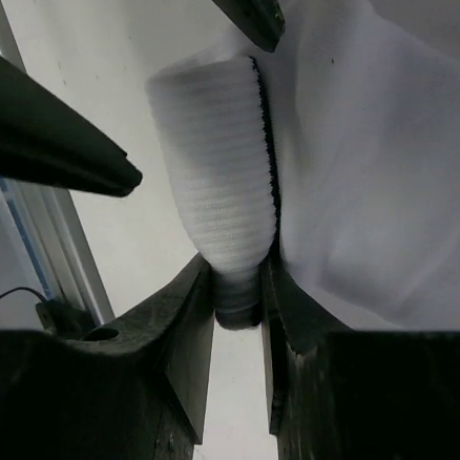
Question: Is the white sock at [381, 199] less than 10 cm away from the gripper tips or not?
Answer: Yes.

